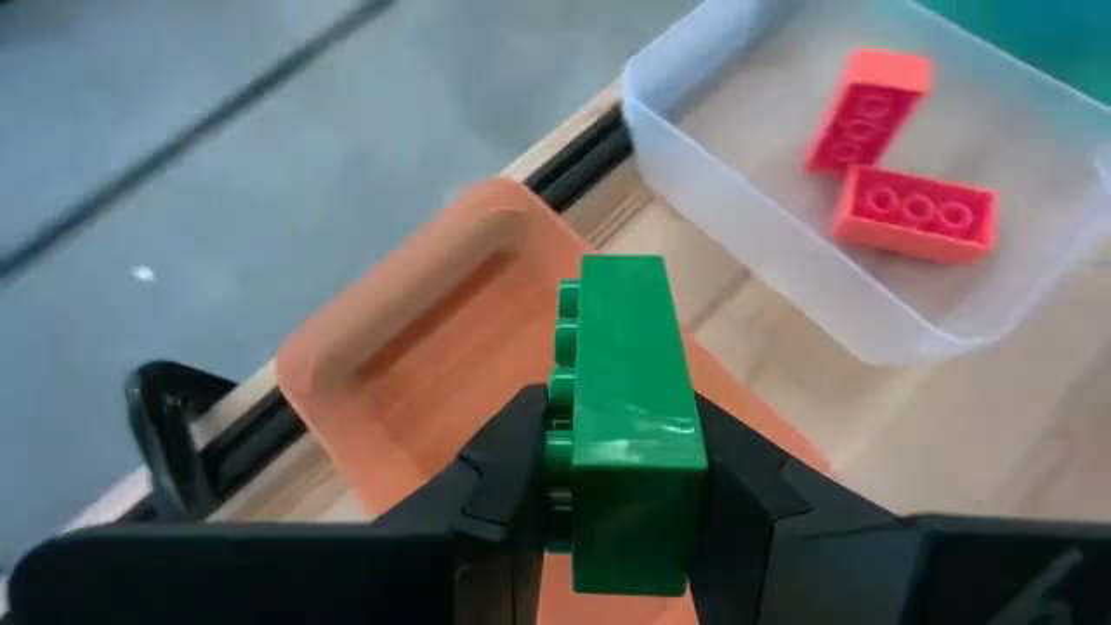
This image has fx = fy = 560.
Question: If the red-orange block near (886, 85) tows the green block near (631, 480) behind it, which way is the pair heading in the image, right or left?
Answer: right

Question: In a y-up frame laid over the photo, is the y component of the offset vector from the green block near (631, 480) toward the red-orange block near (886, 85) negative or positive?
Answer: positive

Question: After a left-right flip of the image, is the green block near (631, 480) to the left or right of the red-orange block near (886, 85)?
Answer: right

